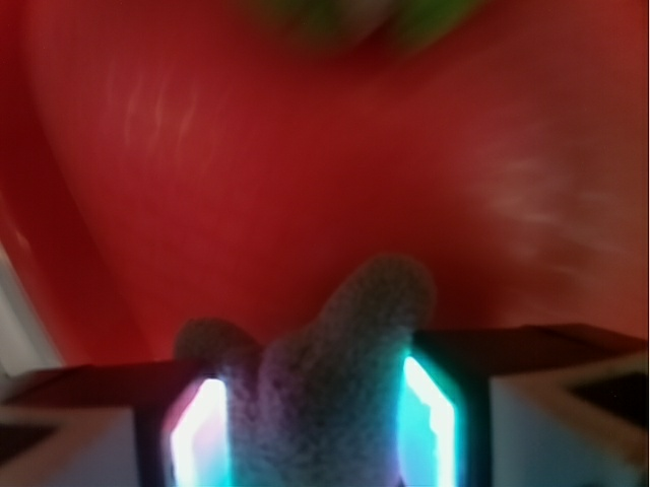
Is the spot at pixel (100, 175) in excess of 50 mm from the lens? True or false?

True.

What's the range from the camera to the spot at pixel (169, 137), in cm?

8.9 cm.

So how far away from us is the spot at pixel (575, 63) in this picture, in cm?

6.6 cm.

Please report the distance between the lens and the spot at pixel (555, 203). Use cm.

7.4 cm.

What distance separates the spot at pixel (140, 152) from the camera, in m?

0.092 m.

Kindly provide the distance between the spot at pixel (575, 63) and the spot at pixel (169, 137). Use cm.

9.9 cm.

